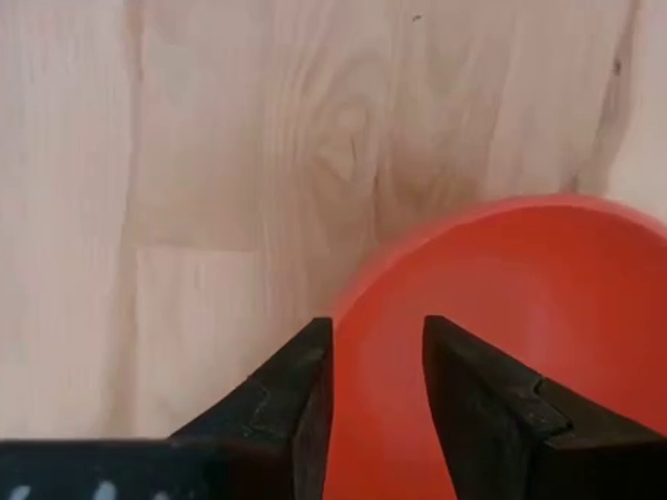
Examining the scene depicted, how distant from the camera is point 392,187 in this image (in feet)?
0.644

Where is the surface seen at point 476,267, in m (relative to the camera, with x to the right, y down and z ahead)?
(0.060, 0.007, 0.198)

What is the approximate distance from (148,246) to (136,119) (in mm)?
48

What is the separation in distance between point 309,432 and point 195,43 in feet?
0.508

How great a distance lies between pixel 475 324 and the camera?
206mm

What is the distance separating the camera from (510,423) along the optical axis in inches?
2.46

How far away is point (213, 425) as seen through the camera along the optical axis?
0.059 metres

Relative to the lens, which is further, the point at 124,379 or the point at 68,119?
the point at 124,379

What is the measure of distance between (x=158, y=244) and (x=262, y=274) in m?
0.042

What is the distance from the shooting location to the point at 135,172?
0.182 meters

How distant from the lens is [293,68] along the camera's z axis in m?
0.181

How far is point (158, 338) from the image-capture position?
19.8 cm

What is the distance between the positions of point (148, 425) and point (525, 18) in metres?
0.229

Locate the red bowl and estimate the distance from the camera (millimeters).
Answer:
(558, 342), 208 millimeters

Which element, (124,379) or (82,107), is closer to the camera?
(82,107)

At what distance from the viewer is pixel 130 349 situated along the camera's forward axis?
0.649 feet

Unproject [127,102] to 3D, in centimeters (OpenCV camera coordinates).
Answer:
(-7.6, -5.4, 17.7)
